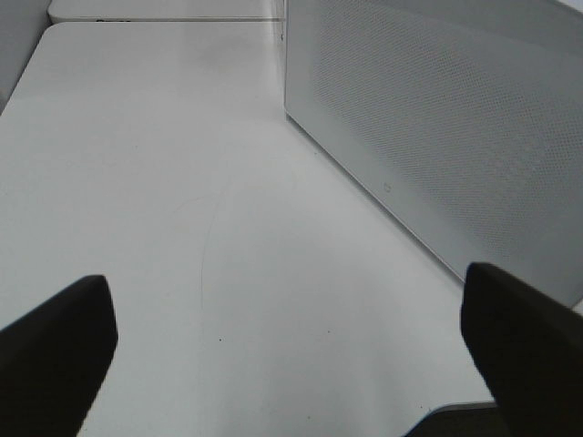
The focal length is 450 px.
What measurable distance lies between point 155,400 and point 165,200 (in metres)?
0.18

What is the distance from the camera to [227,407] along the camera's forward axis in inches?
12.48

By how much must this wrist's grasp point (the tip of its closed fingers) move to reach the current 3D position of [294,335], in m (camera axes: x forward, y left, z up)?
(0.229, -0.004, -0.075)

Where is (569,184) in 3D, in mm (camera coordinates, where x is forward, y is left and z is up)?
(261, -161, 8)

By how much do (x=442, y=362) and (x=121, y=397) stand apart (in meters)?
0.23

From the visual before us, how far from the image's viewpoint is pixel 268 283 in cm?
37.9

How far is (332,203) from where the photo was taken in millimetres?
435

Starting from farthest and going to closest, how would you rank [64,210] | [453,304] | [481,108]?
[64,210] > [453,304] > [481,108]

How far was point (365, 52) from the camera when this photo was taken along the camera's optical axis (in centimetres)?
36.2

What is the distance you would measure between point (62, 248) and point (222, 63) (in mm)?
309

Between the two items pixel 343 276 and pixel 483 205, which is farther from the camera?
pixel 343 276

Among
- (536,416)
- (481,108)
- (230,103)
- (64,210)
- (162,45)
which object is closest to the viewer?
(536,416)

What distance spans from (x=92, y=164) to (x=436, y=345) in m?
0.37

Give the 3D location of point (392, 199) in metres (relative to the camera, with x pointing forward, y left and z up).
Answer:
(0.421, -0.096, -0.001)

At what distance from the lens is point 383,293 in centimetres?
37.3

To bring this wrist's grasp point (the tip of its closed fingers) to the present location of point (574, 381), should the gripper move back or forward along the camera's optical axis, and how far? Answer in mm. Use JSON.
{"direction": "back", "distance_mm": 41}

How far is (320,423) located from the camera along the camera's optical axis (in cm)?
31.0

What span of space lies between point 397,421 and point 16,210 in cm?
38.2

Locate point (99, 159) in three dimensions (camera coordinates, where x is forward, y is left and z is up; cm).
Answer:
(47.6, 20.0, 4.1)

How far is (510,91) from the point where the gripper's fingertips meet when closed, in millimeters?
219

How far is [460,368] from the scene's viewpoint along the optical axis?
1.096 ft

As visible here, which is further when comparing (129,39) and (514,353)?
(129,39)

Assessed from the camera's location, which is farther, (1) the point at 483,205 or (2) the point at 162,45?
(2) the point at 162,45

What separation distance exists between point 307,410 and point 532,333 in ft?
0.84

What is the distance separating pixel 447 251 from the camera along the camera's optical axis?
38.5cm

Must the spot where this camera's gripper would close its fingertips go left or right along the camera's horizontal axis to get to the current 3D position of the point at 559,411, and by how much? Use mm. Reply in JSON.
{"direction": "right", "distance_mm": 50}

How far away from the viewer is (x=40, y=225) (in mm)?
421
